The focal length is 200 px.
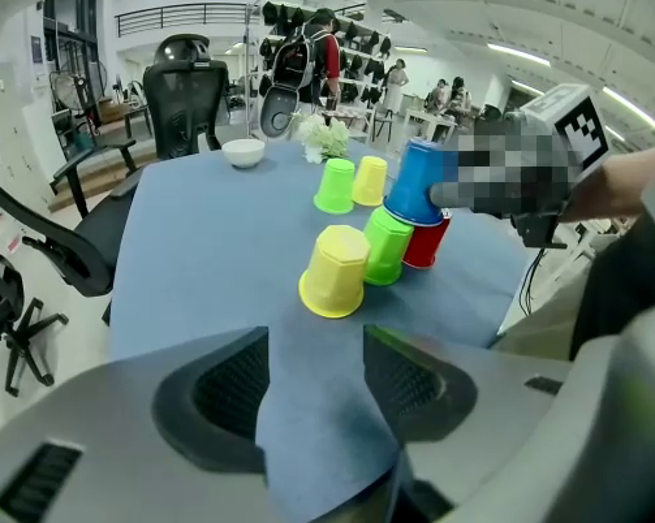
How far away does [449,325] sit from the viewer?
217 mm

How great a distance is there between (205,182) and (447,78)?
18.938 feet

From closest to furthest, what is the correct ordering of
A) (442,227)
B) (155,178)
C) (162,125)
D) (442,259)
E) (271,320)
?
1. (271,320)
2. (442,227)
3. (442,259)
4. (155,178)
5. (162,125)

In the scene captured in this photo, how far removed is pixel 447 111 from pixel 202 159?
13.348 feet

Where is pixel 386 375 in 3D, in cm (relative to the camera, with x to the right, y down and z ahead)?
(3.2, 6.3, 10.2)

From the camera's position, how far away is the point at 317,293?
0.19 m

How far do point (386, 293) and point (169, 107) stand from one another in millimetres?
1087

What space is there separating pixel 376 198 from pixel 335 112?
1997 millimetres

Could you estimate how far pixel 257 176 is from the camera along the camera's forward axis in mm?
383

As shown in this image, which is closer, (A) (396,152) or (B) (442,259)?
(B) (442,259)

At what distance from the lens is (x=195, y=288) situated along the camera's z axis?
201mm

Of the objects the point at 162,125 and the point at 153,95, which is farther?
the point at 162,125

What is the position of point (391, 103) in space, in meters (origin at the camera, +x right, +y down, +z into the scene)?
(1.348, -3.115, 3.098)

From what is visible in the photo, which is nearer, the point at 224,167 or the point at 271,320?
the point at 271,320

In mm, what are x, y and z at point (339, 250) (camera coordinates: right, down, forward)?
(10, -9, 166)

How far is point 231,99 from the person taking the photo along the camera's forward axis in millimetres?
2941

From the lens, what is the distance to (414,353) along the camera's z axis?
0.09m

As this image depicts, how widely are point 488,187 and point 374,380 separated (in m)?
0.18

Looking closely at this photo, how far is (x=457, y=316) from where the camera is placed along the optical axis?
22.7 centimetres

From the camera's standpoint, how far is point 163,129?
596 mm

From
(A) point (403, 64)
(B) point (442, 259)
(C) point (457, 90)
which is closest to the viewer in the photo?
(B) point (442, 259)

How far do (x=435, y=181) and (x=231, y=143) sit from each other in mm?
451

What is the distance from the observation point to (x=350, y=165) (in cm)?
29.3
